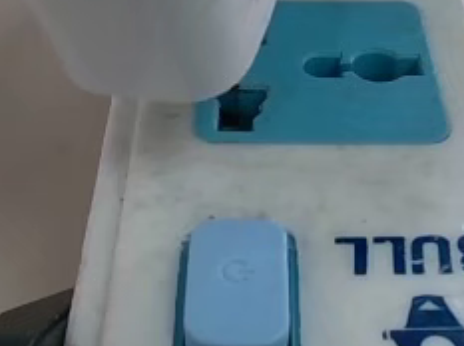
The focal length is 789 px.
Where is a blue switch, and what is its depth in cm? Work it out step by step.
Position in the image: (233, 297)
Edges: (175, 299), (297, 299)
Span in the image = 297 - 175 = 122 px
Actual span ≈ 1.3 cm
Distance from the camera = focal length · actual span / span in the image = 789 · 1.3 / 122 = 8.4 cm
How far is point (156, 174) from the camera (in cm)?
10.0
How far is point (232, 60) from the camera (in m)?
0.089
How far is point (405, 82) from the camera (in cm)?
11.2
